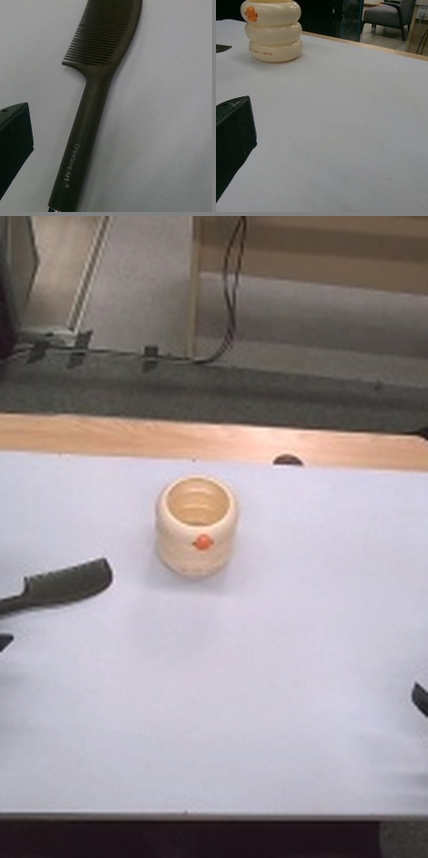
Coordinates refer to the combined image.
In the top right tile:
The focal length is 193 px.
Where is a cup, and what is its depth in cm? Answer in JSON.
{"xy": [272, 30], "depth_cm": 32.4}
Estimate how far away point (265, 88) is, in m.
0.278
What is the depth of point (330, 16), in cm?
159.5
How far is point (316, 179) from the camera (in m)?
0.156
